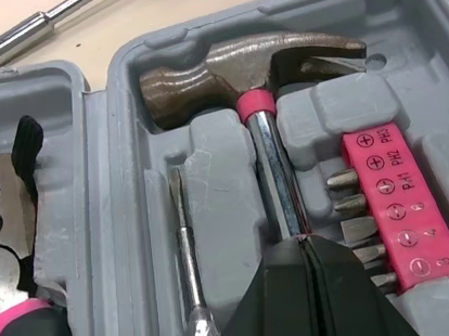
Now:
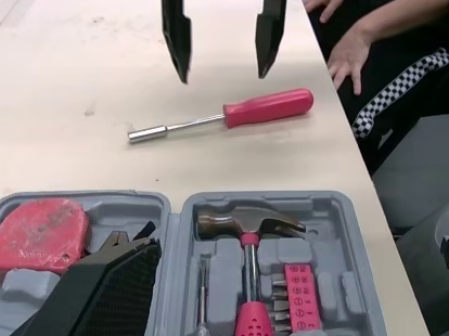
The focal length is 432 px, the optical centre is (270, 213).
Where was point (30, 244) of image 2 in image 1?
out of view
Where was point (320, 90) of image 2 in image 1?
out of view
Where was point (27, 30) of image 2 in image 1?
out of view
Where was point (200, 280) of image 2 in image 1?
[173, 213]
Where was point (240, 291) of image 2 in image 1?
[261, 217]
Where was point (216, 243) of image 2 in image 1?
[190, 128]
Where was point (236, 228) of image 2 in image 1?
[224, 88]
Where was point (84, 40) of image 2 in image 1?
out of view
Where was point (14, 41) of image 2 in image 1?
out of view
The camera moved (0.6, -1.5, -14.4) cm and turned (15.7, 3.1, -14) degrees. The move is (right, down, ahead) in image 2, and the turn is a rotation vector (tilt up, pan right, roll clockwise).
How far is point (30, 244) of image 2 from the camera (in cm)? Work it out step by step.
Same point in image 1: out of view, so can't triangulate
Depth by eye ≈ 26.7 cm
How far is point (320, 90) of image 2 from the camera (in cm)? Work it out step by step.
Same point in image 1: out of view, so can't triangulate
Depth by eye ≈ 43.9 cm
